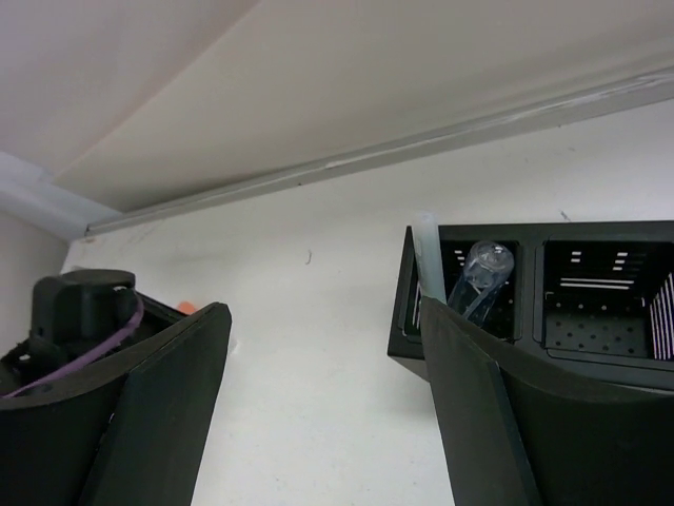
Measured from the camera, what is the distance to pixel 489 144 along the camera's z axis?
19.34 inches

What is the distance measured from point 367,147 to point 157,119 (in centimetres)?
28.4

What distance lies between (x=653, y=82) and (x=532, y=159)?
14.8cm

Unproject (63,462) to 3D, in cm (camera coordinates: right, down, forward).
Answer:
(-4.1, 3.1, 6.1)

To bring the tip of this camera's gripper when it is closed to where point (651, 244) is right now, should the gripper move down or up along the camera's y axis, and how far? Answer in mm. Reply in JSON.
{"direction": "up", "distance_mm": 27}

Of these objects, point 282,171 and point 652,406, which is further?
point 282,171

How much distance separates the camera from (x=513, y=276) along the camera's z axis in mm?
295

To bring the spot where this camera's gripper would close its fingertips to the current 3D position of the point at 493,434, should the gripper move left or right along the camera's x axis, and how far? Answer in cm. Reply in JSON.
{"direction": "right", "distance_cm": 3.5}

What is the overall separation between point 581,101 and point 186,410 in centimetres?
52.5

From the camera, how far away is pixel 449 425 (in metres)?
0.11

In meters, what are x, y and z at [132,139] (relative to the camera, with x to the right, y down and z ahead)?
(-0.300, -0.169, 0.600)

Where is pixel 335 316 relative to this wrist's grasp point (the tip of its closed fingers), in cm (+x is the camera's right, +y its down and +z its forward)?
(0.1, 5.1, 33.3)

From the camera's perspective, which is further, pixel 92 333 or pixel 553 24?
pixel 553 24

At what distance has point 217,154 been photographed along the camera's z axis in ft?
2.02

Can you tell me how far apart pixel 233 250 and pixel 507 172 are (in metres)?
0.38

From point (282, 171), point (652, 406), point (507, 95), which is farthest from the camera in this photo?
point (282, 171)

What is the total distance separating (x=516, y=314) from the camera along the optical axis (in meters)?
0.27

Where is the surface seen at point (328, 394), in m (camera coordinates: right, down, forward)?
(-0.012, 0.149, 0.446)

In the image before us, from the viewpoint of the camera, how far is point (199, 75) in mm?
474

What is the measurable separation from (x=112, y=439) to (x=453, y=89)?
1.647ft

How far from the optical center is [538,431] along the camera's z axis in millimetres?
63

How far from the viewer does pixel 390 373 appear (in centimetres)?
42.8

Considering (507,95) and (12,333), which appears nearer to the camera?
(507,95)

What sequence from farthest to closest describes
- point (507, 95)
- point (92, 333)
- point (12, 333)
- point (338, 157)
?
1. point (12, 333)
2. point (338, 157)
3. point (507, 95)
4. point (92, 333)

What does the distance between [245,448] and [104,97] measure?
1.535 feet

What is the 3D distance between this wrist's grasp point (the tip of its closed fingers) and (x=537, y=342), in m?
0.18

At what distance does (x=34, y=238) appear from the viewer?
80.0 centimetres
